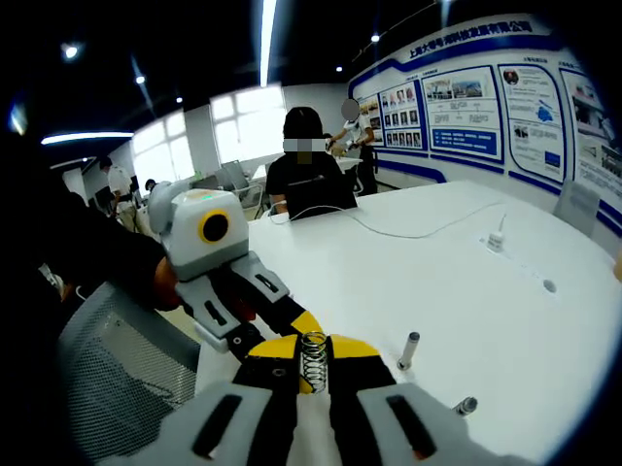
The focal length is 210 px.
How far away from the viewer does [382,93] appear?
284.6 centimetres

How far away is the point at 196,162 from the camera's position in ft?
12.383

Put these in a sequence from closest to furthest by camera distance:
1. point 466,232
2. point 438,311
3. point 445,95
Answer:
point 438,311, point 466,232, point 445,95

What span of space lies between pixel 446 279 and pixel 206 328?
13.54 inches

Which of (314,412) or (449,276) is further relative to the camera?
(449,276)

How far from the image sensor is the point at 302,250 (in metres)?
0.456

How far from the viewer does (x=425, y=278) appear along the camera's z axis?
1.002ft

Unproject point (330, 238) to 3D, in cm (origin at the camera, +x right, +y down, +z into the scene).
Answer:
(3.9, -0.3, 49.4)

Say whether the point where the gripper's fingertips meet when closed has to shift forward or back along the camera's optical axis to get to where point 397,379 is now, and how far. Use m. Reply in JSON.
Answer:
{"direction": "forward", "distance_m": 0.043}

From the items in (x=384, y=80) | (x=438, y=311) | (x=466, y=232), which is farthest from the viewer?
(x=384, y=80)

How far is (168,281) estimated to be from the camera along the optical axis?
0.171 meters

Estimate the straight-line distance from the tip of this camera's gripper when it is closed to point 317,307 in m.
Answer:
0.172

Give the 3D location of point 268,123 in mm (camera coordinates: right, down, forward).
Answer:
(-1019, -2559, 3927)

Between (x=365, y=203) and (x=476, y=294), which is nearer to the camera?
(x=476, y=294)

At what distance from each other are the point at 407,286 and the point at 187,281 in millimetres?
301

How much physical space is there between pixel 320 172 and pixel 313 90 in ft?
14.042

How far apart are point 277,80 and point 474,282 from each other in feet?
16.521

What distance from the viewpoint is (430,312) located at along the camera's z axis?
240 mm

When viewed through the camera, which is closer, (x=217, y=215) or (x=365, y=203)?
(x=217, y=215)

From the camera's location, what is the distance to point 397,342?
213mm

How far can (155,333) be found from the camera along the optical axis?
187mm

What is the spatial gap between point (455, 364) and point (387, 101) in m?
3.862

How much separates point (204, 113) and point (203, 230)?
16.027 ft

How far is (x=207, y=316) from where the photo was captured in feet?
0.426

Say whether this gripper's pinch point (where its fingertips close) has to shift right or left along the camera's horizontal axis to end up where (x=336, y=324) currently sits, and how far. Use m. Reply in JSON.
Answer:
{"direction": "right", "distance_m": 0.025}

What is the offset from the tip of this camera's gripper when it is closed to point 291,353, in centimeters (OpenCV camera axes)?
(-1.5, -1.1, -4.6)

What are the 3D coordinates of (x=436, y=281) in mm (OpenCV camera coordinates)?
(203, 69, 293)
